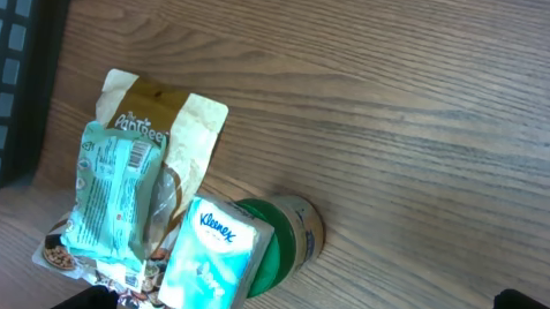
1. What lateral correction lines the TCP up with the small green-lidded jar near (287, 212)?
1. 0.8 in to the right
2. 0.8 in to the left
2
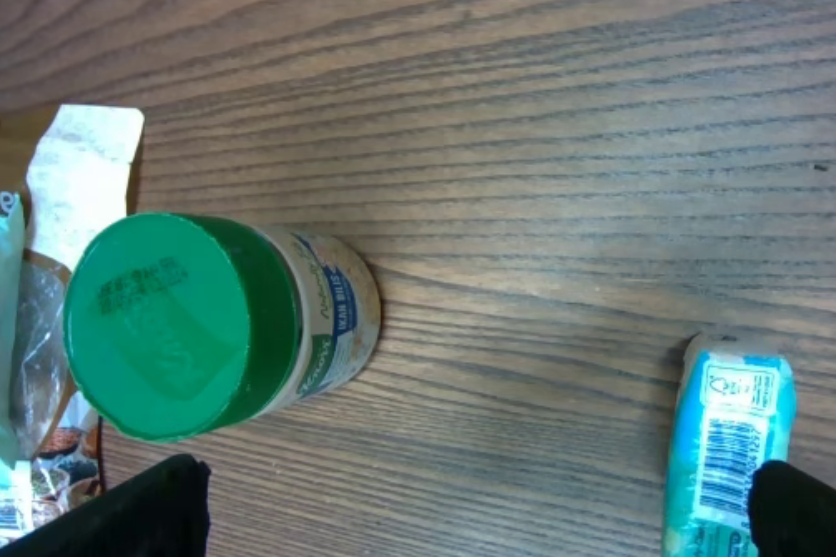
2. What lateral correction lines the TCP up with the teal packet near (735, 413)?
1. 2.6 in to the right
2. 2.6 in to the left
1
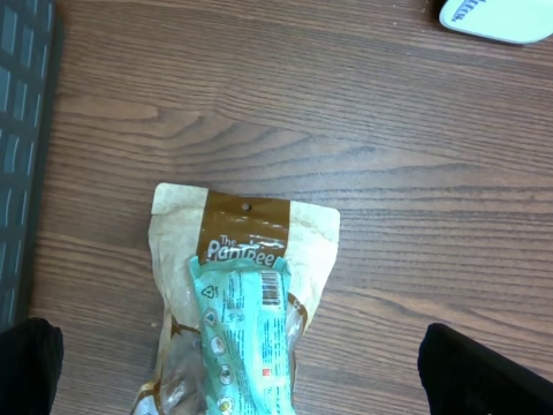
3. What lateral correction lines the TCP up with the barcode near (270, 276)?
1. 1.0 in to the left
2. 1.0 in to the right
2
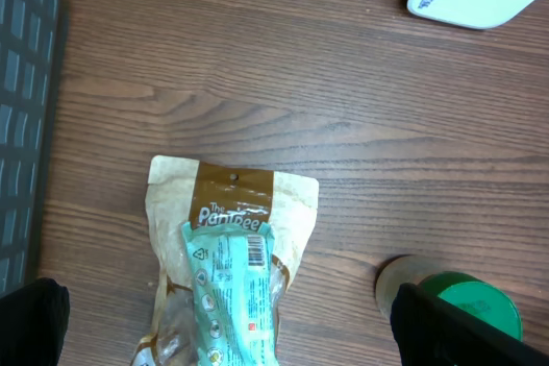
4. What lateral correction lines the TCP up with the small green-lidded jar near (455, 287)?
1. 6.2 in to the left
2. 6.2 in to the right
2
